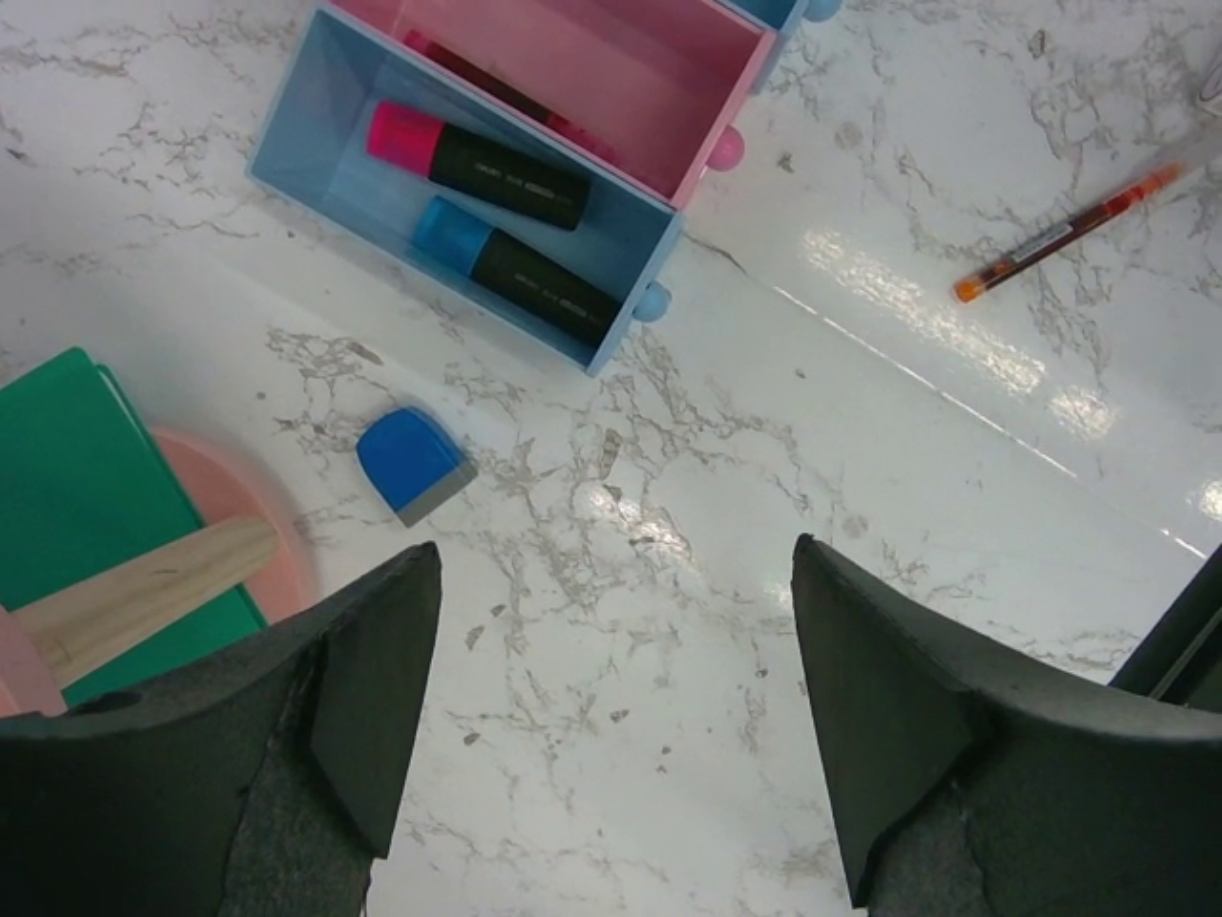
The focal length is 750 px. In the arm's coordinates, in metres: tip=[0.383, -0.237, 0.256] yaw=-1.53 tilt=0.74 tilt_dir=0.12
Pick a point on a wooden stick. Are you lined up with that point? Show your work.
Wooden stick: pixel (90, 621)
Where the gripper would land if lowered vertically: (654, 429)
Error right in the image ≈ -0.189 m
Error up in the image ≈ -0.051 m
Image right, in the arm's axes = (cos(yaw), sin(yaw)) = (cos(-1.53), sin(-1.53)) = (0.041, -0.999)
Image up, in the arm's axes = (-sin(yaw), cos(yaw)) = (0.999, 0.041)
Move = error right × image right + error up × image up = -0.189 × (0.041, -0.999) + (-0.051) × (0.999, 0.041) = (-0.059, 0.187) m
Target = tip + move = (0.383, -0.237) + (-0.059, 0.187) = (0.324, -0.050) m
Length of the move = √((-0.059)² + 0.187²) = 0.196 m
Lined up (within 0.02 m)? 0.196 ≥ 0.02, so no
